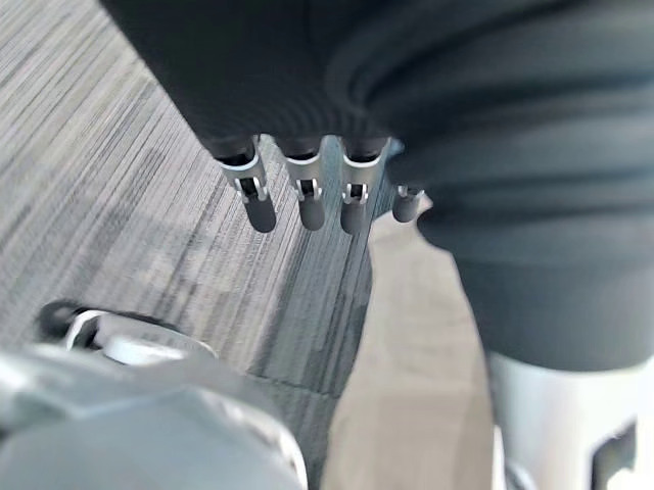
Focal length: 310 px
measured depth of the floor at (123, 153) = 53.4 cm.
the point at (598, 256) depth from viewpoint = 5.2 cm.
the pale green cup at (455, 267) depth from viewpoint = Pale green cup not visible.
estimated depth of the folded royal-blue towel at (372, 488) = Not in the image.
